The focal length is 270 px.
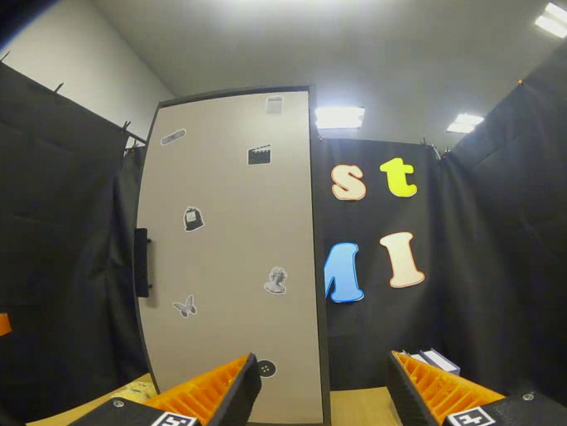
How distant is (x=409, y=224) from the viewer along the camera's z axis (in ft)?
3.891

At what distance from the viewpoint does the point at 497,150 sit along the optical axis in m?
0.805

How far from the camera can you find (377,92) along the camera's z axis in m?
2.467

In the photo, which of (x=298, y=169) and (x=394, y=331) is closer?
(x=298, y=169)

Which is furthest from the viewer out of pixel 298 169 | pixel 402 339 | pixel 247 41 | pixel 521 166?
pixel 247 41

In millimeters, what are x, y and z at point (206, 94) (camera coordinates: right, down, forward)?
(-188, -315, 551)

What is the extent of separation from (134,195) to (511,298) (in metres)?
1.703

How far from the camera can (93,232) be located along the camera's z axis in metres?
0.945

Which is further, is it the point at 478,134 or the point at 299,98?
the point at 478,134

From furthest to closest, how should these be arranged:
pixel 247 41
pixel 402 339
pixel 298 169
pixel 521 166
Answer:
pixel 247 41 > pixel 402 339 > pixel 521 166 > pixel 298 169

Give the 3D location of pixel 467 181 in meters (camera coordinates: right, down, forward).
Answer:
(0.885, -0.203, 1.065)

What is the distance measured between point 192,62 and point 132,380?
108.10 inches

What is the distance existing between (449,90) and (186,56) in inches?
105.99

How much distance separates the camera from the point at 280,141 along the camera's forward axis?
0.506 m

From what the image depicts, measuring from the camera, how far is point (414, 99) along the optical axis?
96.68 inches

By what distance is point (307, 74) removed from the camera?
2.321 metres

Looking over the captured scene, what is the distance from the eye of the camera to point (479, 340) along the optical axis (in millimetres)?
726

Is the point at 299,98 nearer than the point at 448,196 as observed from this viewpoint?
Yes

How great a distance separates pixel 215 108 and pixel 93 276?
90.0 centimetres

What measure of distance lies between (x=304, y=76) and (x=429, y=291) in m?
2.430

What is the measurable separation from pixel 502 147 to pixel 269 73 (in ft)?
7.390

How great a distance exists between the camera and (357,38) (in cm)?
178.2

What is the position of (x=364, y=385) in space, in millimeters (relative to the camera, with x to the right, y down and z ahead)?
(319, 823, 857)
